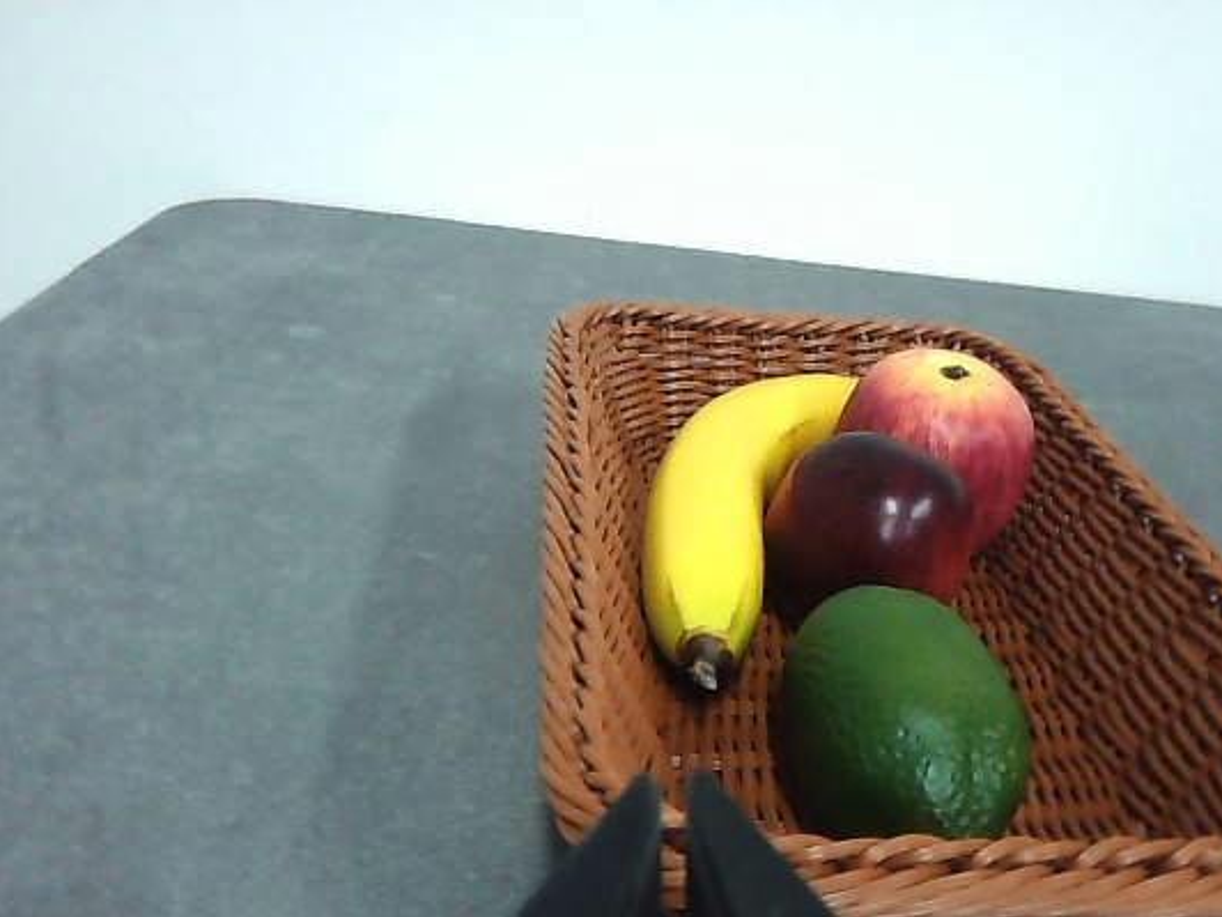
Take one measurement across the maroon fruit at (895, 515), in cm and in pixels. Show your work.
True size ≈ 6.1 cm
Opposite edges: (765, 533), (972, 506)
Size in pixels = √((972 - 765)² + (533 - 506)²) = 209 px
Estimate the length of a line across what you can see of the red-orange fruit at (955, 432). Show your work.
True size ≈ 6.5 cm
Opposite edges: (880, 363), (1021, 494)
Size in pixels = √((1021 - 880)² + (494 - 363)²) = 192 px
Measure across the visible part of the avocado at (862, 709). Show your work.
True size ≈ 6.0 cm
Opposite edges: (775, 708), (1023, 713)
Size in pixels = √((1023 - 775)² + (713 - 708)²) = 248 px
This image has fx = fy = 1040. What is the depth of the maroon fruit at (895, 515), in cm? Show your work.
Distance from the camera = focal length · true size / size in pixels = 1040 · 6.1 / 209 = 30.4 cm
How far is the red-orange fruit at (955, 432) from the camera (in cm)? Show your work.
Distance from the camera = focal length · true size / size in pixels = 1040 · 6.5 / 192 = 35.2 cm
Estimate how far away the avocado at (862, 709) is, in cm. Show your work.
Distance from the camera = focal length · true size / size in pixels = 1040 · 6.0 / 248 = 25.2 cm
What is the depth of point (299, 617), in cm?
32.2
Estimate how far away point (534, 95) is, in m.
0.633
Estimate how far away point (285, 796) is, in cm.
26.3
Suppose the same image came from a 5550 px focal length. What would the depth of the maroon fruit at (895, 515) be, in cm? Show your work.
Distance from the camera = focal length · true size / size in pixels = 5550 · 6.1 / 209 = 162.0 cm
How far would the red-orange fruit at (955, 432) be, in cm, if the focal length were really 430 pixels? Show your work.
Distance from the camera = focal length · true size / size in pixels = 430 · 6.5 / 192 = 14.6 cm
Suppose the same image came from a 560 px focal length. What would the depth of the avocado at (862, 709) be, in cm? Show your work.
Distance from the camera = focal length · true size / size in pixels = 560 · 6.0 / 248 = 13.5 cm
